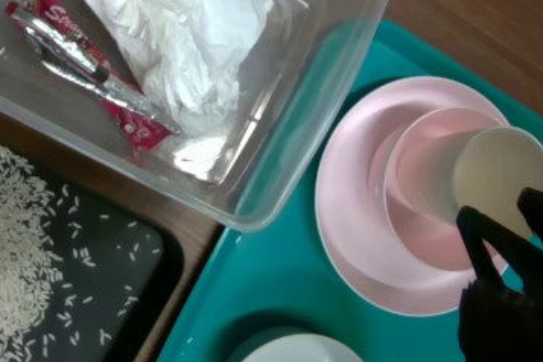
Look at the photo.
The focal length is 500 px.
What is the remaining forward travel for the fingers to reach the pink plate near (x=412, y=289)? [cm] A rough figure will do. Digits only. 23
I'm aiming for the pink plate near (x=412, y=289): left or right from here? right
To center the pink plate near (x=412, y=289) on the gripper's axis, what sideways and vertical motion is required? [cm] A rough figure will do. 15 to the right, 22 down
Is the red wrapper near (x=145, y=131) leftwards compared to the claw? Yes
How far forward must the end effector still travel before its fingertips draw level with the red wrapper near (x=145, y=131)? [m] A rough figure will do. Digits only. 0.23
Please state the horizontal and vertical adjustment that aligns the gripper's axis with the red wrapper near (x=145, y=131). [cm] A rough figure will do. 6 to the left, 8 down
